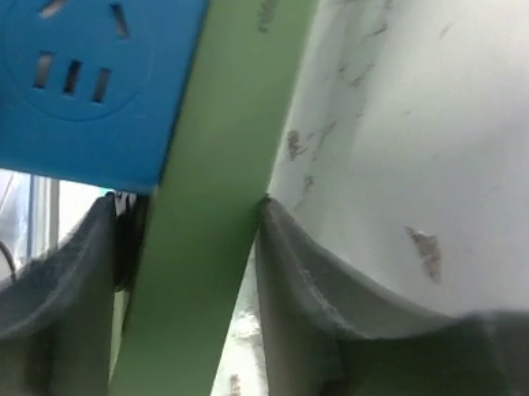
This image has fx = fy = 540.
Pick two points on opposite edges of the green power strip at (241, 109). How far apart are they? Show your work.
Real size ~ 2.4 cm
Endpoints: (185, 95), (283, 120)
Size in the image = sqrt((283 - 185)**2 + (120 - 95)**2) = 101 px
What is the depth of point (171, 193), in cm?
12.4
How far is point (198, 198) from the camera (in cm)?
12.6
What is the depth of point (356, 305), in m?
0.075
